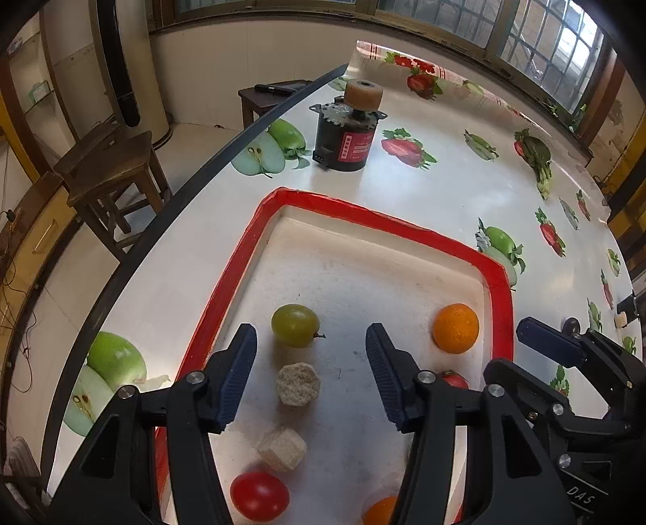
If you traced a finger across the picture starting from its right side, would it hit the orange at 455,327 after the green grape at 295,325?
no
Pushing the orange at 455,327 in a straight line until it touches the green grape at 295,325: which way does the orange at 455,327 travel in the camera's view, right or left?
left
